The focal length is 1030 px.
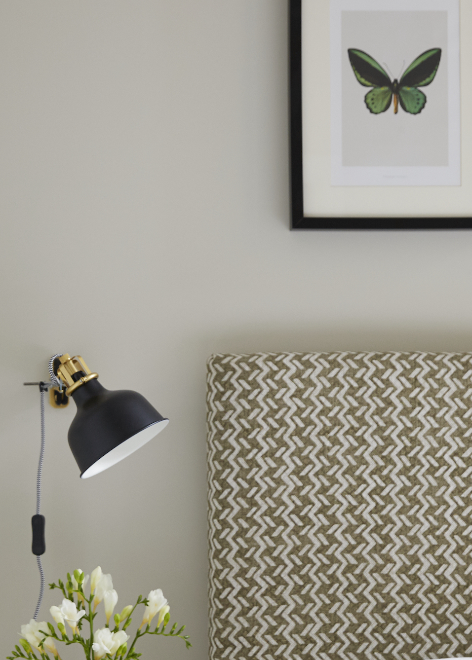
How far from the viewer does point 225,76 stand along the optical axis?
6.77 feet

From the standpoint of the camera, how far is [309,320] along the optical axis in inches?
80.0

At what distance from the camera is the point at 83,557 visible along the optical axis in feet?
6.30

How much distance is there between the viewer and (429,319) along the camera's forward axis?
81.3 inches

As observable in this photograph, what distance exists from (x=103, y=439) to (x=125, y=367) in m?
0.38

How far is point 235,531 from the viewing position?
6.15 feet

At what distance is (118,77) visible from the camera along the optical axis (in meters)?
2.04

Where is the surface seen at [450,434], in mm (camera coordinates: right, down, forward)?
(394, 197, 1943)

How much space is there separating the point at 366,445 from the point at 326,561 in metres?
0.23

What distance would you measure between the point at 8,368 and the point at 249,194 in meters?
0.57

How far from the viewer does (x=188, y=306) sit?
2005 mm

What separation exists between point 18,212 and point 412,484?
0.90 metres

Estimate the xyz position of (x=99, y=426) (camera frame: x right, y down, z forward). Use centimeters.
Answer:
(-22, 15, 162)

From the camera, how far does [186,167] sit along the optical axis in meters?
2.03

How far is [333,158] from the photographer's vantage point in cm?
205

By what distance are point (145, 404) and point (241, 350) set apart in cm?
39

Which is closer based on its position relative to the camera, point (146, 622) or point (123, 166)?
point (146, 622)

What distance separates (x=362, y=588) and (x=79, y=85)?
3.58 feet

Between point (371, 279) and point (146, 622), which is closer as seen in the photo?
point (146, 622)

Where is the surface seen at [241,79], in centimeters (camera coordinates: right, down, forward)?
(1, -48, 207)
